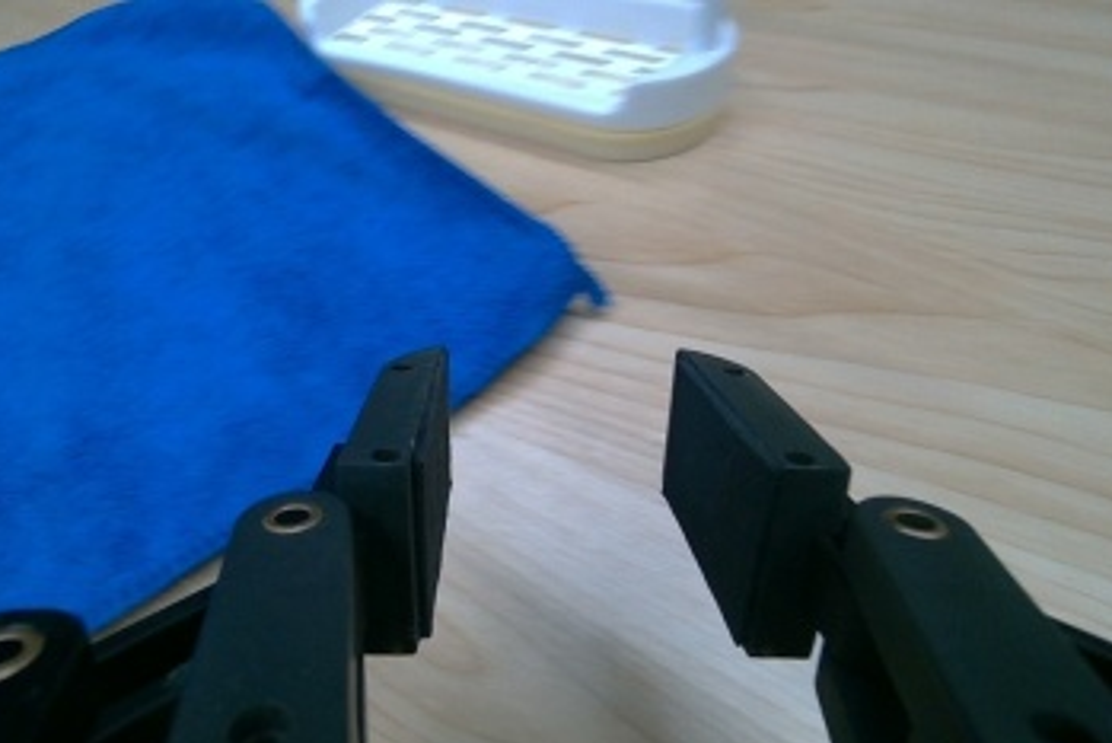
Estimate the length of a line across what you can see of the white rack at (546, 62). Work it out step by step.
True size ~ 13.3 cm
Edge pixels: (352, 79), (728, 79)
Apparent size = 728 - 352 = 376 px
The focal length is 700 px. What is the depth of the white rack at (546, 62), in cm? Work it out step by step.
Depth = focal length * true size / apparent size = 700 * 13.3 / 376 = 24.8 cm
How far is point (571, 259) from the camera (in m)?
0.186
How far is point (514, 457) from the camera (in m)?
0.157
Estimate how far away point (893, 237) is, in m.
0.191
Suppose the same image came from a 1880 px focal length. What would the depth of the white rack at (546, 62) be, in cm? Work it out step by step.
Depth = focal length * true size / apparent size = 1880 * 13.3 / 376 = 66.5 cm
